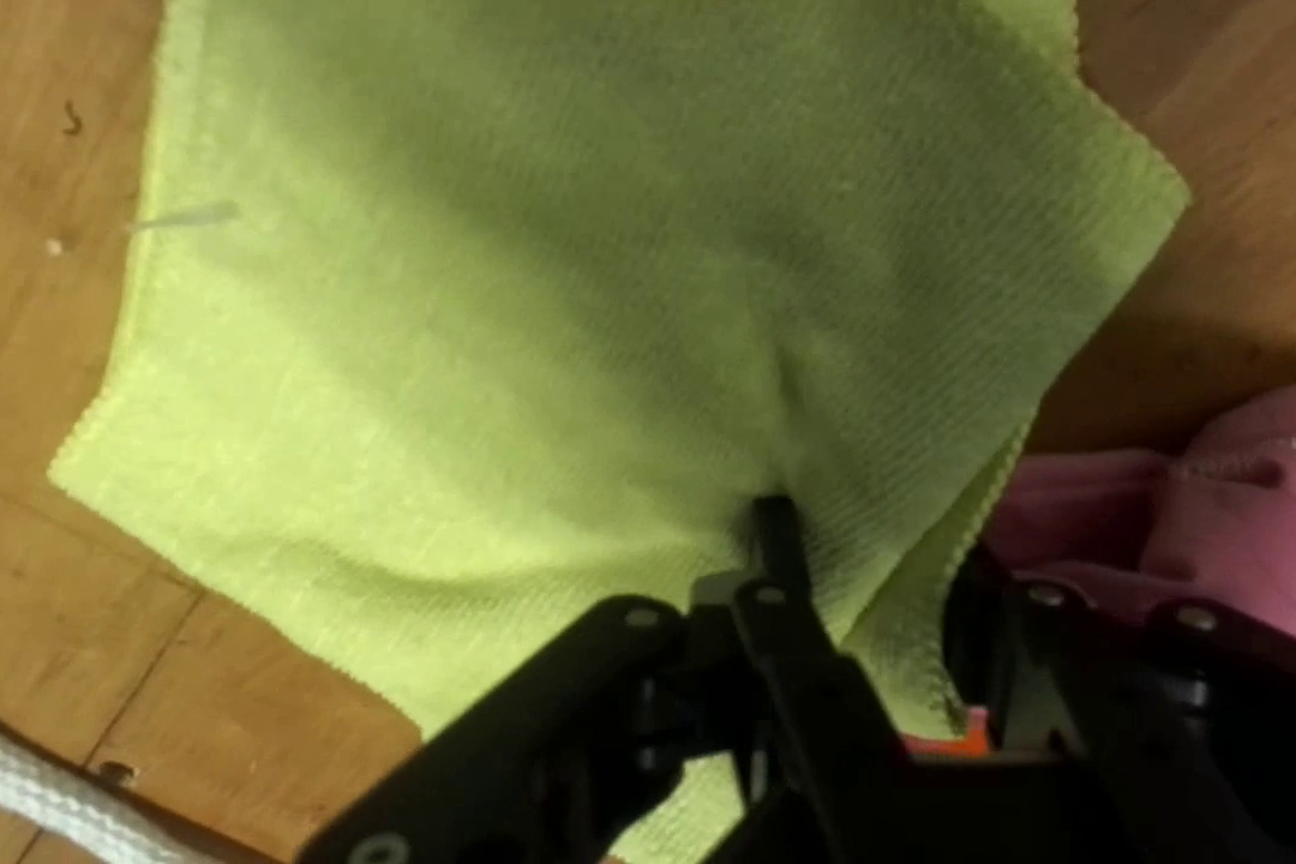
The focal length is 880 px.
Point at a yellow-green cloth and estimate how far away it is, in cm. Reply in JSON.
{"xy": [660, 259], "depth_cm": 14.4}
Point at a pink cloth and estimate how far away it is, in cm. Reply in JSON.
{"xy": [1295, 523], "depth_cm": 15.4}
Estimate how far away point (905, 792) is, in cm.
8.0
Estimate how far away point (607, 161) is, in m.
0.138
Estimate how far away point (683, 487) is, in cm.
15.9
